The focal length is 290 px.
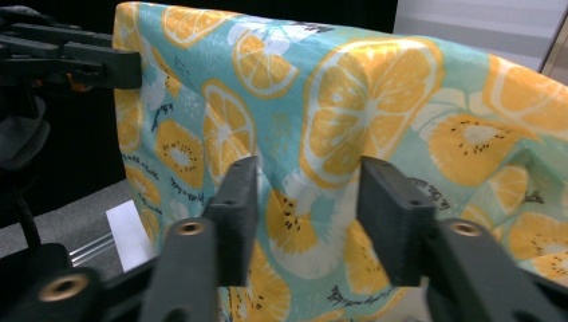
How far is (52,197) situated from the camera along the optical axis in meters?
1.196

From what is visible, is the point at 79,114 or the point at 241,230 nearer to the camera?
the point at 241,230

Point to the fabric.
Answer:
(362, 101)

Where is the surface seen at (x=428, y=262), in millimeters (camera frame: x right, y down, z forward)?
(34, 24, 68)

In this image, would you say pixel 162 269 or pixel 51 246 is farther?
pixel 51 246

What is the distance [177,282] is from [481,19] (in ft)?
5.149

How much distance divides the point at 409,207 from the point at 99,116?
132.3cm

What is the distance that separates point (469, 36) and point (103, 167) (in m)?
1.698

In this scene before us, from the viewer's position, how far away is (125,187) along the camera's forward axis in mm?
1392

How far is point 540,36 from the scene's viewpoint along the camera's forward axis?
43.01 inches

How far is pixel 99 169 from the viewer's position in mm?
1241

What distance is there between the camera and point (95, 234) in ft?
4.094

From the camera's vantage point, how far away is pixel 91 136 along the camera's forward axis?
45.65 inches

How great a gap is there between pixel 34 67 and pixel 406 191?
0.230m

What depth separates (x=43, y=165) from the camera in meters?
1.120

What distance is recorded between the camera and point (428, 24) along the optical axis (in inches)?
55.24

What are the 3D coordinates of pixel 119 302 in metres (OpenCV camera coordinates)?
(-0.036, 0.031, 0.064)

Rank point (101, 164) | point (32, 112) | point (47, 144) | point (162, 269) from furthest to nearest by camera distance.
point (101, 164) → point (47, 144) → point (32, 112) → point (162, 269)
